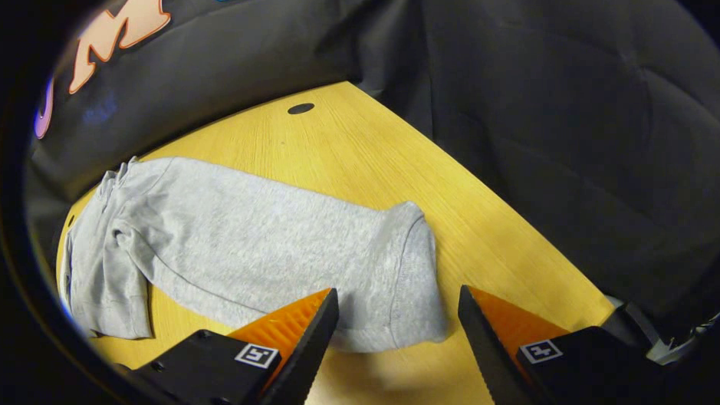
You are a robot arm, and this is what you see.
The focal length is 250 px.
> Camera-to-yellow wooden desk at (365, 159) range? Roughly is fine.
11 inches
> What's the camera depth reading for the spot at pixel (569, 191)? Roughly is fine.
17 inches
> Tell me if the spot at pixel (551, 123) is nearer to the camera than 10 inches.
no
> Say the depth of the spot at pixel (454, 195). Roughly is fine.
9 inches
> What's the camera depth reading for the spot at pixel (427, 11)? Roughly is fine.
19 inches
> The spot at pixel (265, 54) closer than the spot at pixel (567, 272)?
no
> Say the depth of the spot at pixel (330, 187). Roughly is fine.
10 inches
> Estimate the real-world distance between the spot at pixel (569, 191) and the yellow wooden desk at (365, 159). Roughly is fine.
20 inches
